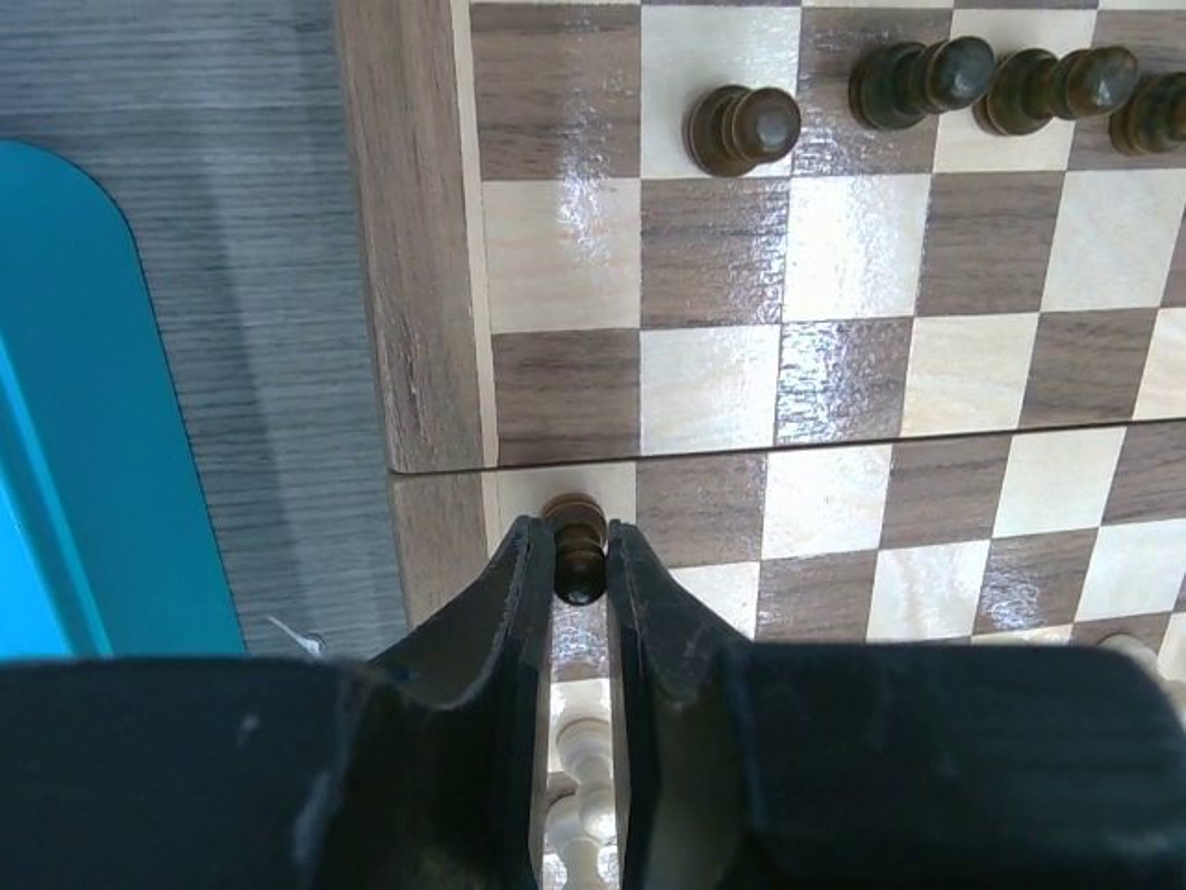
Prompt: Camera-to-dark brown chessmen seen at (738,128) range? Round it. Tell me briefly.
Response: It's about 5 inches away.

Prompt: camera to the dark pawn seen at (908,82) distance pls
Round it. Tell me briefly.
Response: It's roughly 5 inches from the lens.

